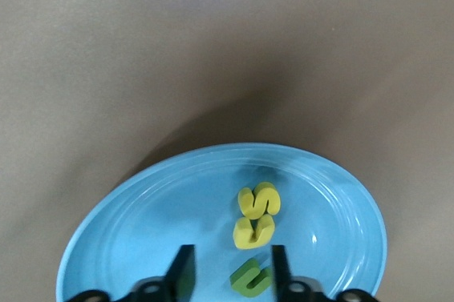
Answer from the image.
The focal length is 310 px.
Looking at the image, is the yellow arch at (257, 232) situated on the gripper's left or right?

right

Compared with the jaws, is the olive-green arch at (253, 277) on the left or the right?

right

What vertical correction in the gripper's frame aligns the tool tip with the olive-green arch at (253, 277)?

down 30 mm

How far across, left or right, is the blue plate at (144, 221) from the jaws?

left 51 mm

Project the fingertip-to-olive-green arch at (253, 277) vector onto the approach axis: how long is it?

39 mm

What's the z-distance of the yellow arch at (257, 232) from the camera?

187 mm

